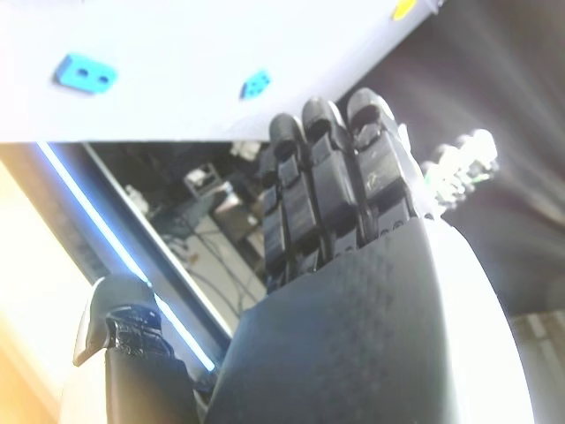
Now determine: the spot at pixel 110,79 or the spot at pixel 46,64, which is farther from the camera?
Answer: the spot at pixel 110,79
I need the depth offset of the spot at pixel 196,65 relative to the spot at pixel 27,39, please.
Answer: 12.9 cm
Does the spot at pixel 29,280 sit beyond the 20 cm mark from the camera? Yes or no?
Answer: yes
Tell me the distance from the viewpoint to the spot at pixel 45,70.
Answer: 21.3 cm
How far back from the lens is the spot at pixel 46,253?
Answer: 42.4 cm
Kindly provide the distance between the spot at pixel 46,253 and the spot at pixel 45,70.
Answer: 32.2 cm
